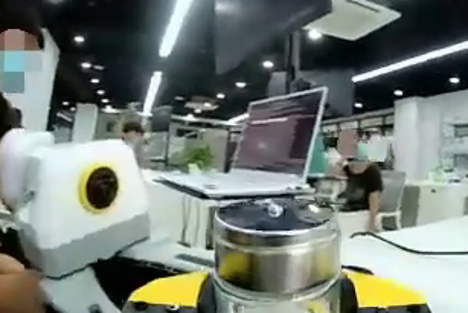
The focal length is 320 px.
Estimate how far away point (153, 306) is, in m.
0.077
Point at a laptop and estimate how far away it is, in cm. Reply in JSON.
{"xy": [272, 158], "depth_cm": 84.7}
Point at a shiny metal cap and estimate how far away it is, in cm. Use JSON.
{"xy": [275, 245], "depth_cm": 9.0}
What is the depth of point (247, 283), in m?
0.091
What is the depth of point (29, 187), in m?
0.120
